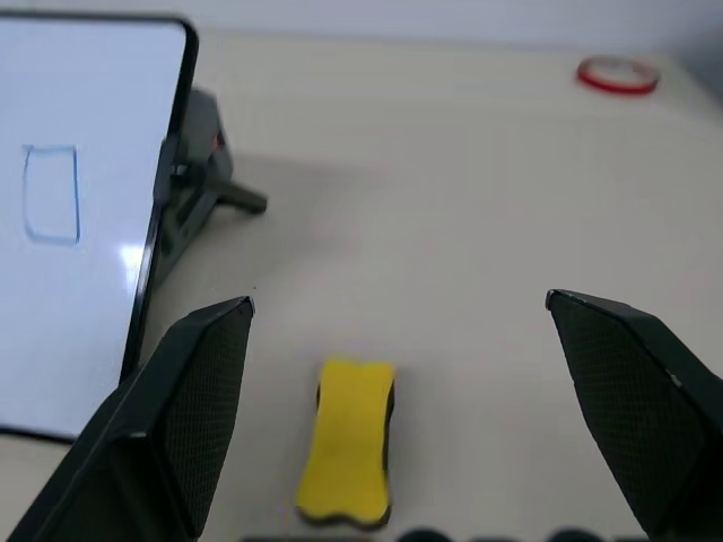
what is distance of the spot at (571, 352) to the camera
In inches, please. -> 3.7
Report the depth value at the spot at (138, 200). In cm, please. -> 20.4
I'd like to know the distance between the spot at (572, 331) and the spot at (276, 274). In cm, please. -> 20.7
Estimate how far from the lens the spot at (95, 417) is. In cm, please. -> 6.1
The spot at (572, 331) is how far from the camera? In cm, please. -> 9.3
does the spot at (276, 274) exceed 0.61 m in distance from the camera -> no
